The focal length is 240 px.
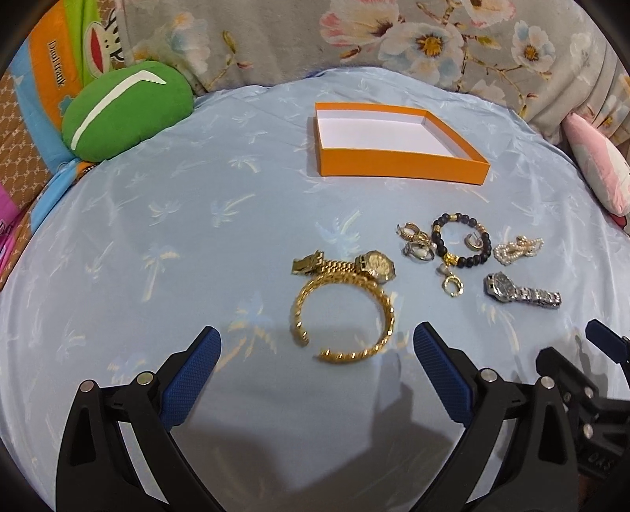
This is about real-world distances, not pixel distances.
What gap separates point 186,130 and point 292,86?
26.0 cm

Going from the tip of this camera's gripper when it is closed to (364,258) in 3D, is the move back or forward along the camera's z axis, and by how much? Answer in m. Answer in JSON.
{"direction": "forward", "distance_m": 0.024}

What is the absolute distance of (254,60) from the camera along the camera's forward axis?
1.421 feet

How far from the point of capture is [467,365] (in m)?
0.070

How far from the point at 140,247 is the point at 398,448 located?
0.807 feet

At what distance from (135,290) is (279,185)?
0.165 meters

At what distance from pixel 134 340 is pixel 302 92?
20.83 inches

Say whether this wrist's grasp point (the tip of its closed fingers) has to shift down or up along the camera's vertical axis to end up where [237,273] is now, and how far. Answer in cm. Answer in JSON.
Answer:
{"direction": "up", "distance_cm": 2.2}

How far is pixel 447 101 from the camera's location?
39.9cm

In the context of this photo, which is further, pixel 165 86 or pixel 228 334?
pixel 165 86

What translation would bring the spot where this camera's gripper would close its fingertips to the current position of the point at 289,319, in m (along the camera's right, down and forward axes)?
(-0.015, 0.003, 0.010)

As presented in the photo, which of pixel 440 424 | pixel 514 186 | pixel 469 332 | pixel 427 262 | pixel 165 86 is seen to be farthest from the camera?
pixel 165 86

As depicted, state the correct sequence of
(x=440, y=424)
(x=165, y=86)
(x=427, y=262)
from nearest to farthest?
(x=440, y=424) < (x=427, y=262) < (x=165, y=86)

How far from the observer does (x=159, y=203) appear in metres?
0.224

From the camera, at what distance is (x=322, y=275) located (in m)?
0.155

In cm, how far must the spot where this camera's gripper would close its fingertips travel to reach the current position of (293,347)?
2.1

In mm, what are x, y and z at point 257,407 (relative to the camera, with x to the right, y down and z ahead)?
(-30, 79, 105)

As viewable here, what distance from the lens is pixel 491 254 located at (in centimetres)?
17.0

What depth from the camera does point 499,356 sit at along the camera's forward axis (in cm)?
11.3

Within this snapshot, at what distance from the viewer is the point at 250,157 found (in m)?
0.277

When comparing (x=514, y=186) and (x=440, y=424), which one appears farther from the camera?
(x=514, y=186)

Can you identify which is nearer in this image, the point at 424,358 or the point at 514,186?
the point at 424,358

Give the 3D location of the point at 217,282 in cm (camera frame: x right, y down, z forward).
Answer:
(-6.7, 1.9, 15.7)

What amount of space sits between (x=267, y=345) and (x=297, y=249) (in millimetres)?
74

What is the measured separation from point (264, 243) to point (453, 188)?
0.696 ft

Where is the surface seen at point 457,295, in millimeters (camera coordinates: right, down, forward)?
(99, 28, 146)

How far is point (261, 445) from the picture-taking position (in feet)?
0.300
